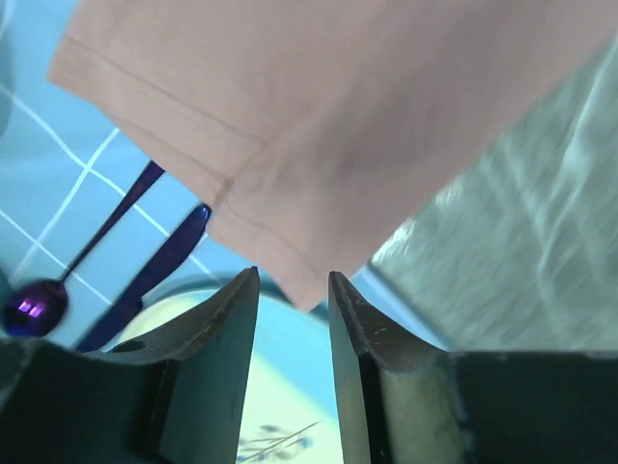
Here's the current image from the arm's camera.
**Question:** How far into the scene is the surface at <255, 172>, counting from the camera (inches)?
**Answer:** It's 8.4 in away.

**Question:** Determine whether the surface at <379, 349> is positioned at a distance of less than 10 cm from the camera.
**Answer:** yes

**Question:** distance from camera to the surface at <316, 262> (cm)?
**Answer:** 23.3 cm, roughly.

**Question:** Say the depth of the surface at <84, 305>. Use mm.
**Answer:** The surface at <84, 305> sits about 287 mm away.

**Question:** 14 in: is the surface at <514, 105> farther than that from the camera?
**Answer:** no

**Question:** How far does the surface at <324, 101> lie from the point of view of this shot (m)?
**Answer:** Roughly 0.203 m.

